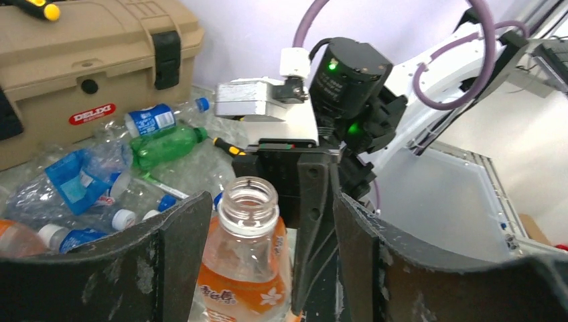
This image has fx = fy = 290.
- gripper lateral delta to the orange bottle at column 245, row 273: left: 1.3 centimetres
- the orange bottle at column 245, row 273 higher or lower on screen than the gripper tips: lower
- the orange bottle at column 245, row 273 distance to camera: 14.6 centimetres
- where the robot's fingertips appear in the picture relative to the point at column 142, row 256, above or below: above
